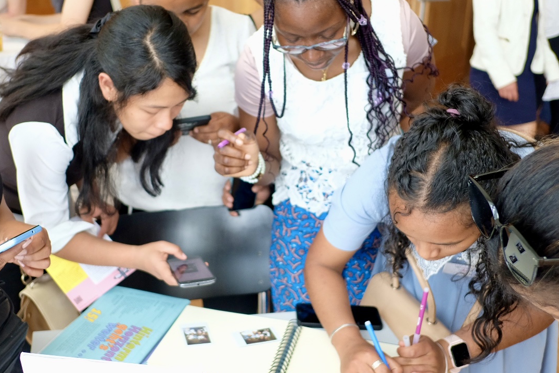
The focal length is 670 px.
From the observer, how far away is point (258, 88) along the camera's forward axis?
1817mm

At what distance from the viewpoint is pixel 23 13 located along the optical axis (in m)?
4.08

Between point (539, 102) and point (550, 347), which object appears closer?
point (550, 347)

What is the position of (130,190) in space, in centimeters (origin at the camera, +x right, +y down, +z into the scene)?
(-44, 1, 197)

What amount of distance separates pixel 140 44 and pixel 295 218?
62cm

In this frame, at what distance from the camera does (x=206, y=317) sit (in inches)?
61.7

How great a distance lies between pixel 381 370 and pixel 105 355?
0.56 meters

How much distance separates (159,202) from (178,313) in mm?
529

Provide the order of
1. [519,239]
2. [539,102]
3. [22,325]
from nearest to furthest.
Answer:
[519,239] < [22,325] < [539,102]

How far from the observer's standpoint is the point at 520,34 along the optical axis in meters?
3.58

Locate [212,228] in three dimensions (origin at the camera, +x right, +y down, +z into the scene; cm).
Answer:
(-20, 13, 199)

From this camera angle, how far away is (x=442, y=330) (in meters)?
1.51

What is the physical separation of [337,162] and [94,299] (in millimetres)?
715

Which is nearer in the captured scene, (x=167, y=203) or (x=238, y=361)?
(x=238, y=361)

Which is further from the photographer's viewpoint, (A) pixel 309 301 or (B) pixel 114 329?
(A) pixel 309 301

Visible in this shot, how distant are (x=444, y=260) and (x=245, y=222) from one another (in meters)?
0.64

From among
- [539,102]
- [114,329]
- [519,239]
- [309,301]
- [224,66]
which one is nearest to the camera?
[519,239]

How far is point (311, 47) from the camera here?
1.60m

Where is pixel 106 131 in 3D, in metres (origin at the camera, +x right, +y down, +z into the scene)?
(-0.43, -0.14, 1.66)

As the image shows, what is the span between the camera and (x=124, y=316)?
1533mm

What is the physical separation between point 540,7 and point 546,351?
2.42 m

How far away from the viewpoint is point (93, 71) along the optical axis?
1646 mm

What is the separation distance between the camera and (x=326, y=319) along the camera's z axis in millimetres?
1524
